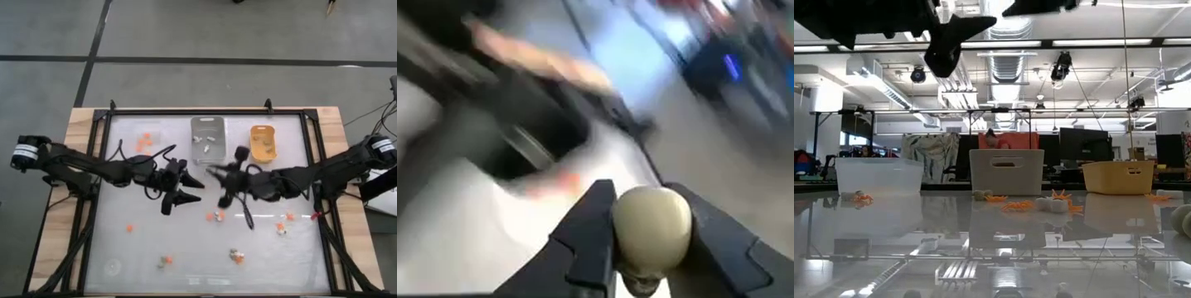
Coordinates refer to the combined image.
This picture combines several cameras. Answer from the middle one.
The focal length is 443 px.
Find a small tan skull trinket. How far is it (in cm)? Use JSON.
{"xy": [649, 233], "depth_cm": 8.1}
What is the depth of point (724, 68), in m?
3.693
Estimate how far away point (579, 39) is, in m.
3.190
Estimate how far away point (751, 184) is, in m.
2.971
